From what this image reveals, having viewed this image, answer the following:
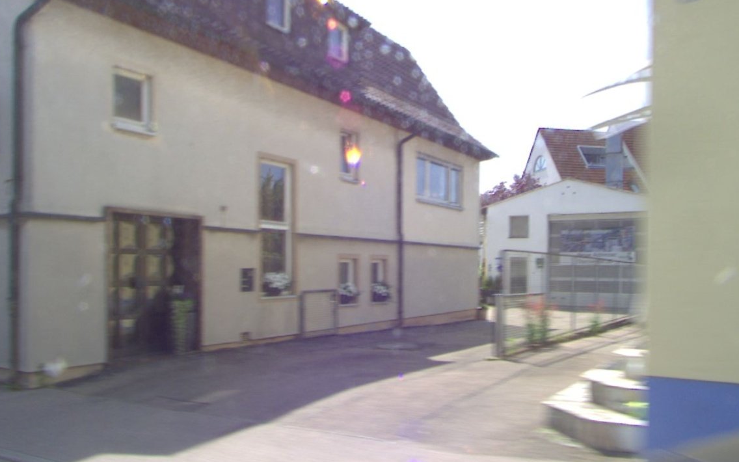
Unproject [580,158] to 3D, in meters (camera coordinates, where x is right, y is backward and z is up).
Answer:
(16.83, -51.23, 5.53)

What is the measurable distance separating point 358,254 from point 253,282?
3477 mm

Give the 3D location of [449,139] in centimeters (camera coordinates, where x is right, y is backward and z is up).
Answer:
(217, -1740, 236)

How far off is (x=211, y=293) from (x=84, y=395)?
3092mm

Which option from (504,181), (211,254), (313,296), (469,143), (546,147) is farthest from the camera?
(546,147)

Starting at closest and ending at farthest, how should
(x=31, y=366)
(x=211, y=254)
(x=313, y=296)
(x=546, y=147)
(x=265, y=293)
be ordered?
1. (x=31, y=366)
2. (x=211, y=254)
3. (x=265, y=293)
4. (x=313, y=296)
5. (x=546, y=147)

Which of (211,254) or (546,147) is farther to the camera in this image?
(546,147)

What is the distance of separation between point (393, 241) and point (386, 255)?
0.51m

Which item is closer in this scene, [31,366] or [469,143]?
[31,366]

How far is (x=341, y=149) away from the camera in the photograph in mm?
13811

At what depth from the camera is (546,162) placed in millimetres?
51911

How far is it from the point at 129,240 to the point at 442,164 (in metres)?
9.21

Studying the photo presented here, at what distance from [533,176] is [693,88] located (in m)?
42.6

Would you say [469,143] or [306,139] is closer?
[306,139]

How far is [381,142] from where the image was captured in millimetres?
15207

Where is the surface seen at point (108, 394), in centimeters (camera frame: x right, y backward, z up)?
(-321, -778, -193)

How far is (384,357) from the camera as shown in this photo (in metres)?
10.4

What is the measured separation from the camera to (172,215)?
9.80m

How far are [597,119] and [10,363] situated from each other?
7644 mm

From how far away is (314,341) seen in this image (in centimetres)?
1228

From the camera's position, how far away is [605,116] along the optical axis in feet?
22.5

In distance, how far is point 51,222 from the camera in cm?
825

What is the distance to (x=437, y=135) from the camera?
55.2ft
